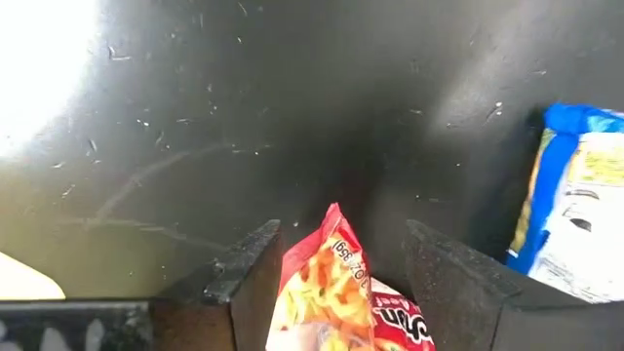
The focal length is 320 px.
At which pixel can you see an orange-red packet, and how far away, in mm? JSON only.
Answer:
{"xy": [335, 292], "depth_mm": 104}

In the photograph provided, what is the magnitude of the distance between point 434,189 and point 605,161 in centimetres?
5.7

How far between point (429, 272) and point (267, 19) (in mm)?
116

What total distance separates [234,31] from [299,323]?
120 millimetres

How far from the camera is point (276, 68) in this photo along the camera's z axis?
0.448 feet

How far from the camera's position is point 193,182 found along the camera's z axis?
0.157 metres

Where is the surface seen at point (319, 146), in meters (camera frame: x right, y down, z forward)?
(0.002, -0.014, 0.142)

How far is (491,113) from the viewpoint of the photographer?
127 millimetres

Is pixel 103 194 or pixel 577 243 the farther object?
pixel 103 194

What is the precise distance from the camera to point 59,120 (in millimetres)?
160

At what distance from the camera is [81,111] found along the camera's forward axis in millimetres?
157

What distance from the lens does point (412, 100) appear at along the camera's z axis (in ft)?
0.430

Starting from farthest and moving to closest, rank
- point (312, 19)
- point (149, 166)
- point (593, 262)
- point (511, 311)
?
point (149, 166) > point (312, 19) > point (593, 262) > point (511, 311)

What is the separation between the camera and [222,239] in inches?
6.40

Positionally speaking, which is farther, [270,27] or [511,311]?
[270,27]

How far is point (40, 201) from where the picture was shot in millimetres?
176

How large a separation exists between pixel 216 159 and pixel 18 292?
0.483ft

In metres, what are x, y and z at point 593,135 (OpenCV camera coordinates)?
(0.091, -0.014, 0.102)
